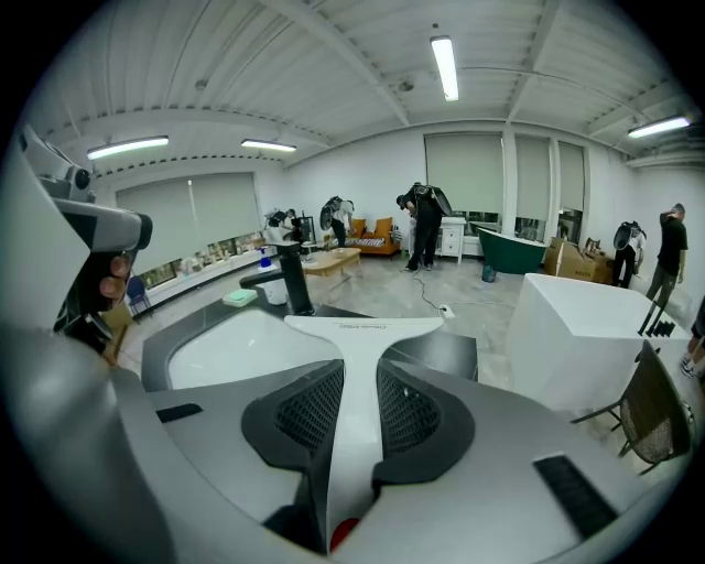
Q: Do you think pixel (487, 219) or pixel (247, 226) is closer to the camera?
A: pixel (487, 219)
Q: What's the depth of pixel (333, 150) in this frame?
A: ~11.7 feet
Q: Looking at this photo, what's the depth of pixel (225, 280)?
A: ~10.7 feet
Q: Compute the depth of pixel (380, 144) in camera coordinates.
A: ~10.1 feet
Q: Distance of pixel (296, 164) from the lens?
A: ~13.6 feet
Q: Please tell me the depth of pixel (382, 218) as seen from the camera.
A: ~12.3 feet
